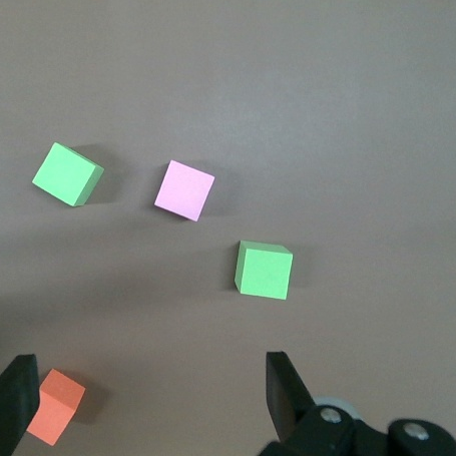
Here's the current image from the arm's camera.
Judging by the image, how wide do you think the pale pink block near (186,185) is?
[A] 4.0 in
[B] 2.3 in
B
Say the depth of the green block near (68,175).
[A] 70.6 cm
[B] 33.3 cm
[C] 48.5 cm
C
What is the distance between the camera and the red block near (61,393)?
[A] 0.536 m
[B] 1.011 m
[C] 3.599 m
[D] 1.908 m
A
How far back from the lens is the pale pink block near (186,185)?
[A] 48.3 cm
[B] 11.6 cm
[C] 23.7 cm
A
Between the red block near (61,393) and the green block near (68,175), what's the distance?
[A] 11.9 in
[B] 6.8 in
A
